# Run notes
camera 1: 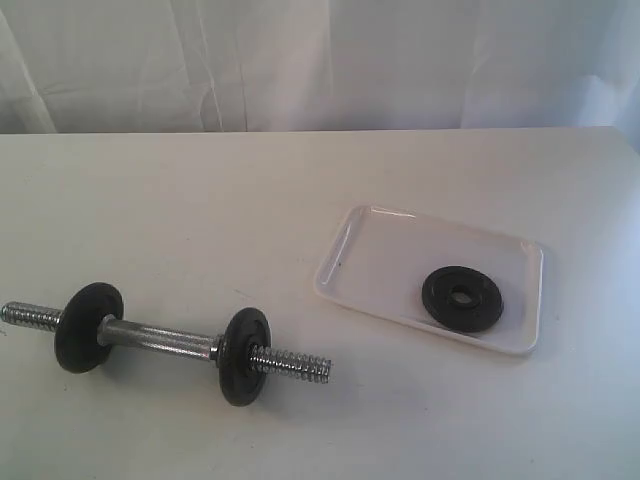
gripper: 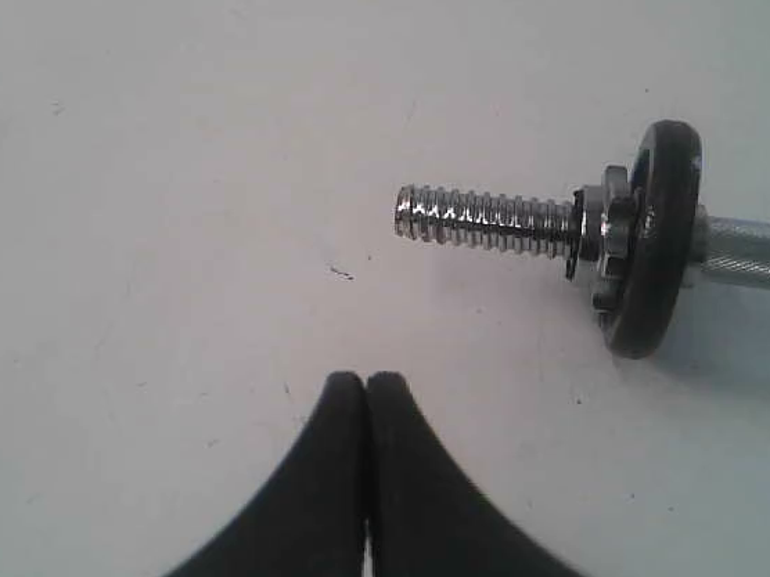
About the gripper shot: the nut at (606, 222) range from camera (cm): 23.1
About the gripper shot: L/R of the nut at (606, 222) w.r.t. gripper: right
